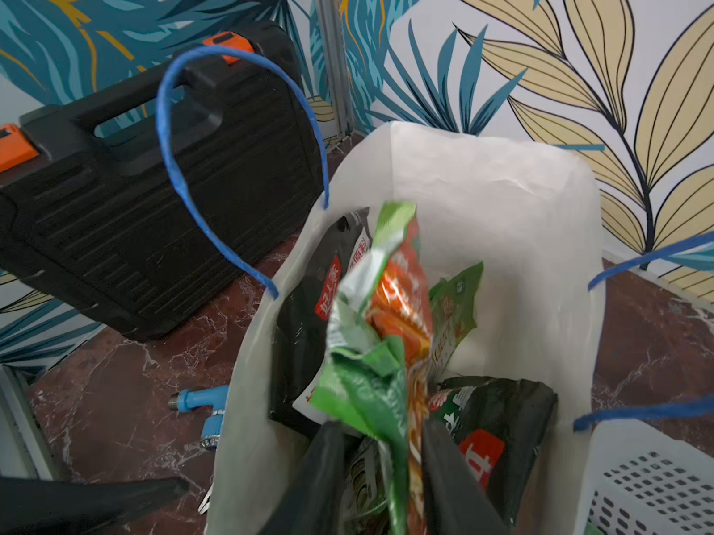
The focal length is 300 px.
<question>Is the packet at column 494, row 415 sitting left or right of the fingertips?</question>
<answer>Right.</answer>
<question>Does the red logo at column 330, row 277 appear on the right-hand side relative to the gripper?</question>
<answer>No.</answer>
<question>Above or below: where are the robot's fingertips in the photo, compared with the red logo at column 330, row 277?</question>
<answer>Below.</answer>
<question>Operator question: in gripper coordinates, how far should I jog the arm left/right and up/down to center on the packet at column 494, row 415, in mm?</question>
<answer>Right by 68 mm, down by 71 mm.</answer>
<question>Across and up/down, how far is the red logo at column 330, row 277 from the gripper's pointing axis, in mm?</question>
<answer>Left by 41 mm, down by 25 mm.</answer>
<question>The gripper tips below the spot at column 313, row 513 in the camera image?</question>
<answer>No.</answer>
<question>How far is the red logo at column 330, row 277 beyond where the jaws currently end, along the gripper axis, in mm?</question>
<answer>140 mm.</answer>
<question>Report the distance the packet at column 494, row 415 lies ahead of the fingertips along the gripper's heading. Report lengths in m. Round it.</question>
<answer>0.06 m.</answer>
